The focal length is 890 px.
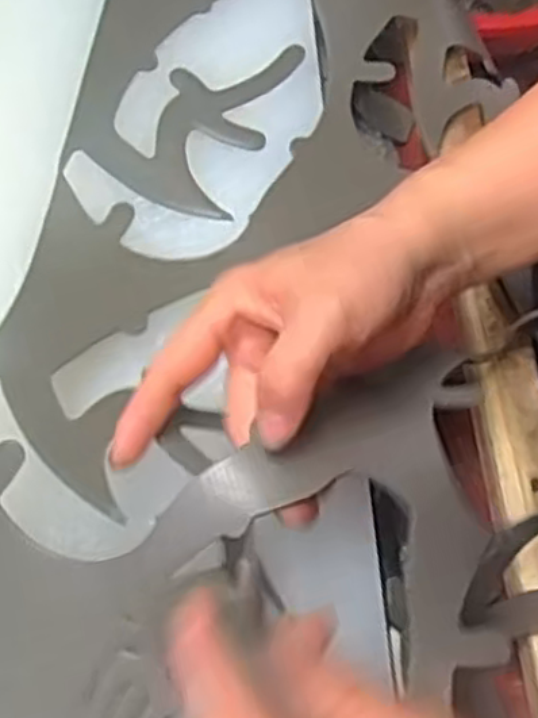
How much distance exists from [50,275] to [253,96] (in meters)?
0.15

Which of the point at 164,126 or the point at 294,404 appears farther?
the point at 164,126

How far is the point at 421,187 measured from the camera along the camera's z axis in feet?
1.15

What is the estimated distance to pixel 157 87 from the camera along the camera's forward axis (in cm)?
47.5

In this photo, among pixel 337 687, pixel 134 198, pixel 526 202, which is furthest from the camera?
pixel 134 198

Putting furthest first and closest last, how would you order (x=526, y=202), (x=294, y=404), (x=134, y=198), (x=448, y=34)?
(x=448, y=34), (x=134, y=198), (x=526, y=202), (x=294, y=404)

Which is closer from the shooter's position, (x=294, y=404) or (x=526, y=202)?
(x=294, y=404)

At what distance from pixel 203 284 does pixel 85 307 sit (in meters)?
0.06

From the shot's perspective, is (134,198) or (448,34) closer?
(134,198)

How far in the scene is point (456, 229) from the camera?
348 millimetres

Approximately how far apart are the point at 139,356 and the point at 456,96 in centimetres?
25.7

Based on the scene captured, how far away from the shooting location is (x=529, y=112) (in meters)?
0.37

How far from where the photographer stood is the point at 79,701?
0.34 metres

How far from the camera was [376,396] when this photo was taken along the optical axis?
37.4cm

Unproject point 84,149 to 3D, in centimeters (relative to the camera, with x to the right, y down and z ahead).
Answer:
(-9.6, -11.0, 45.7)

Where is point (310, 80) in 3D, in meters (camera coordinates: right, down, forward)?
(0.022, -0.154, 0.483)

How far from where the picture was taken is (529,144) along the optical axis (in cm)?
35.9

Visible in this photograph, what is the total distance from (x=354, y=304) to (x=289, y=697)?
5.15 inches

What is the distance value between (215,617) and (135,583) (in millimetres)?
80

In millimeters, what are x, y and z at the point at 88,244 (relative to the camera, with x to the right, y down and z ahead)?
(-88, -57, 429)

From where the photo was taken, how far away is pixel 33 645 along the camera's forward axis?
347mm

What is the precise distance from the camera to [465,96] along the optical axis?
1.706 ft

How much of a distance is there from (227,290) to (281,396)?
55mm
